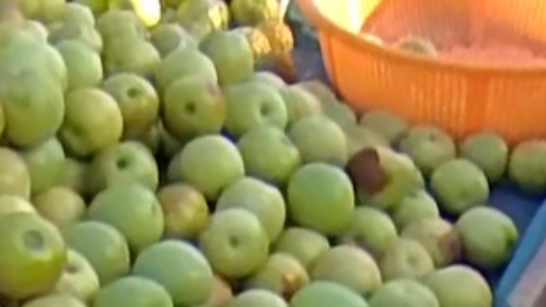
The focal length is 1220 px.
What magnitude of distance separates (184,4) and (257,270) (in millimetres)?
405

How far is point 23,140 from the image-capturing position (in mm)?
595

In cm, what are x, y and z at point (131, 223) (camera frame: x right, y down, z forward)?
(-6.8, 3.4, 58.6)

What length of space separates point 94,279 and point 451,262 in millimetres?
201

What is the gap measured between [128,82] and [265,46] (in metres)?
0.31

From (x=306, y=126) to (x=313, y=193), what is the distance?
0.07m

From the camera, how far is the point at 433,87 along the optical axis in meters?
0.78

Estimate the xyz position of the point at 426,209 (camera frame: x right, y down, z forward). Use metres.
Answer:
(0.087, 0.032, 0.695)

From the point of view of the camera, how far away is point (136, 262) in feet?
1.87

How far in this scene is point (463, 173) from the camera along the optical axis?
2.482ft

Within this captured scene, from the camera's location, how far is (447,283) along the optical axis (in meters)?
0.62

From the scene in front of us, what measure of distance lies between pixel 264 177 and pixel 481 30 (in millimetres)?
403

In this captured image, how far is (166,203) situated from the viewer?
0.62 meters

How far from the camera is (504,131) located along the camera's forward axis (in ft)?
2.62

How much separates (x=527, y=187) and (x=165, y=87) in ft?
0.82

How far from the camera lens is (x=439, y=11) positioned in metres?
1.00

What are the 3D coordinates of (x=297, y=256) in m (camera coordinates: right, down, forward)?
(0.013, 0.053, 0.624)

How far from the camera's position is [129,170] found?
0.62 meters
